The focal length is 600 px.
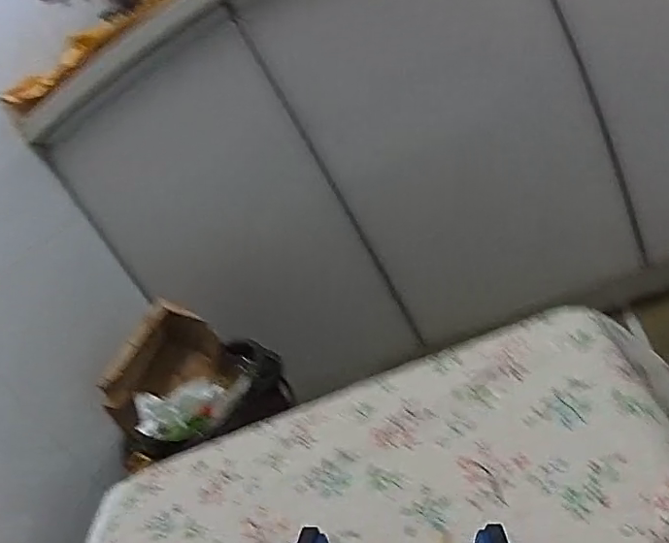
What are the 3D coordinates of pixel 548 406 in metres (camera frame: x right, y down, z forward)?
(0.159, 0.098, 0.419)

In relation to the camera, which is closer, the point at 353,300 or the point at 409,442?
the point at 409,442

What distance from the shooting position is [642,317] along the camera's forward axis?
918mm

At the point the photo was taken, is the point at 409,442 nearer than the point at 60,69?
Yes

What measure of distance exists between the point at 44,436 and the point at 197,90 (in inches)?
21.11

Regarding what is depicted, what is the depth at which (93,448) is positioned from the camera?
795 millimetres

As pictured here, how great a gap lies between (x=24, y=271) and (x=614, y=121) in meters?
0.884

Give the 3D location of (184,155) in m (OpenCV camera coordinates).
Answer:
(-0.234, -0.188, 0.914)

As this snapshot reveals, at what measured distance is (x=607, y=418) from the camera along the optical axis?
378 millimetres

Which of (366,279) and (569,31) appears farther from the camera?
(366,279)

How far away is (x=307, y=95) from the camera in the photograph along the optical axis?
0.845 m

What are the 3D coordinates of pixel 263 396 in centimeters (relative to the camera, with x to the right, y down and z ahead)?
(-9.5, 16.2, 77.5)

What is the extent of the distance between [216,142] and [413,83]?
30.4 cm

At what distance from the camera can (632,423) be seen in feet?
1.193

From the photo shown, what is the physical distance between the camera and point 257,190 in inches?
36.47

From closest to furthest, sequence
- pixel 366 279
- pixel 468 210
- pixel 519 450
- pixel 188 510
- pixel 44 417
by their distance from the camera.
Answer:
1. pixel 519 450
2. pixel 188 510
3. pixel 44 417
4. pixel 468 210
5. pixel 366 279

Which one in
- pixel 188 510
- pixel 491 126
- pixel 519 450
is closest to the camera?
pixel 519 450

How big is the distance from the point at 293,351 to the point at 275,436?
487 mm

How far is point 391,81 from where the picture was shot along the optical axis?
821mm

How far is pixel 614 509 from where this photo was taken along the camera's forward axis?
1.035 feet

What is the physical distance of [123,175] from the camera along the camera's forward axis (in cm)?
94.2

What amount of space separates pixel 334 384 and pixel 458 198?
414 mm

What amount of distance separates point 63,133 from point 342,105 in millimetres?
465
